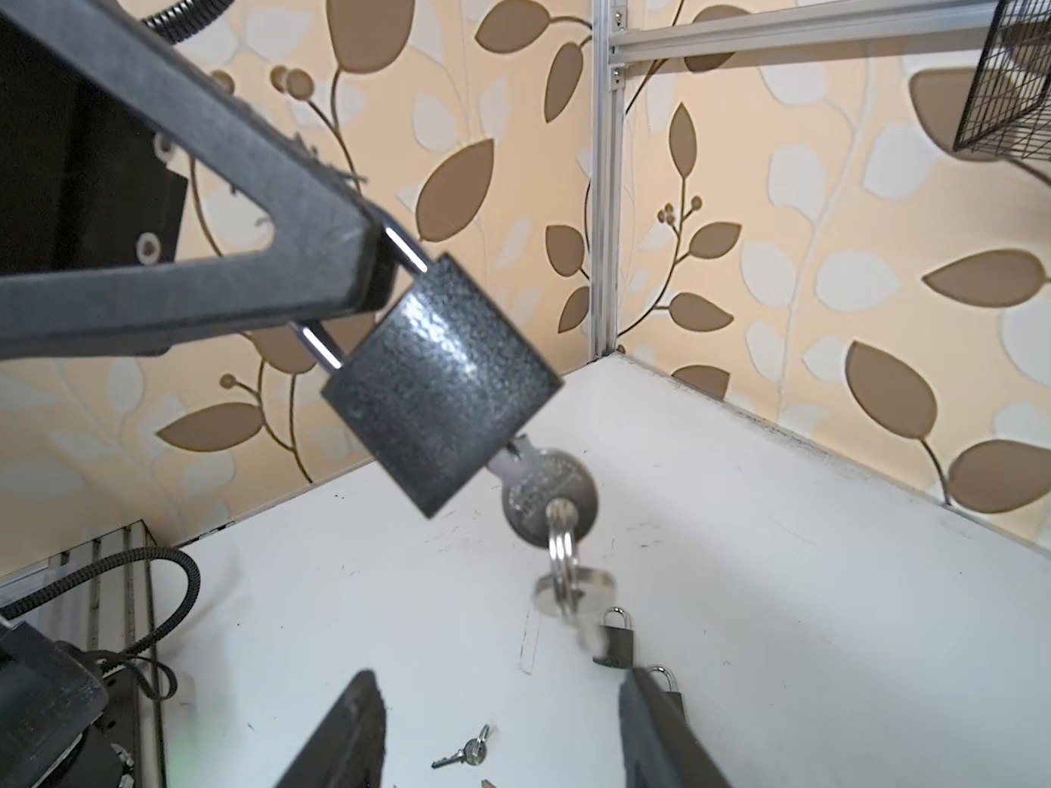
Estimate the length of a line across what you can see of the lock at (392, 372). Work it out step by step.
True size ≈ 3.0 cm
Edge pixels: (343, 419), (481, 290)
Size in the image = √((481 - 343)² + (419 - 290)²) = 189 px
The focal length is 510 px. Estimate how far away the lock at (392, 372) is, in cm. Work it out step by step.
Distance from the camera = focal length · true size / size in the image = 510 · 3.0 / 189 = 8.1 cm
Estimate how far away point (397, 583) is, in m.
0.503
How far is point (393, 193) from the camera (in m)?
0.635
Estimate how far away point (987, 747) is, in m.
0.345
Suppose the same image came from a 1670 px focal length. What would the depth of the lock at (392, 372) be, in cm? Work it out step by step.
Distance from the camera = focal length · true size / size in the image = 1670 · 3.0 / 189 = 26.5 cm
